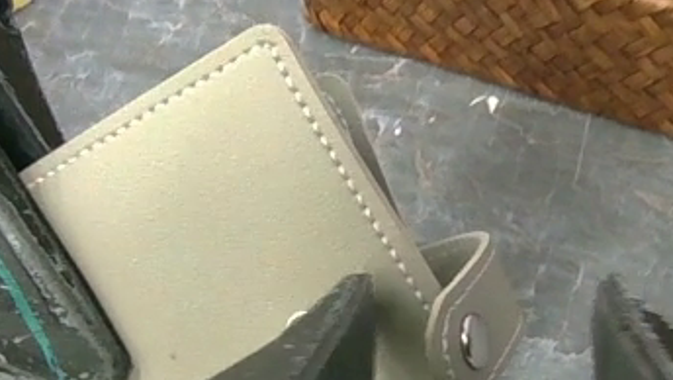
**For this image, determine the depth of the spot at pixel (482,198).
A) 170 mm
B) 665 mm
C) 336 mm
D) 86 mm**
C

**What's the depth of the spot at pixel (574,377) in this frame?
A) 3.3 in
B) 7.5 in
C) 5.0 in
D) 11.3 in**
D

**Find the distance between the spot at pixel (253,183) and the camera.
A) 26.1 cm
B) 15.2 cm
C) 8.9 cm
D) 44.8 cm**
B

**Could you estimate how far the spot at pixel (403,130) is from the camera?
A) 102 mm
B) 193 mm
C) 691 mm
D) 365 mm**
D

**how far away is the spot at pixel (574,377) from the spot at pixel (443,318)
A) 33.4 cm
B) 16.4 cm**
B

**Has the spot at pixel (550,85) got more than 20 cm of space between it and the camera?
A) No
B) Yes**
B

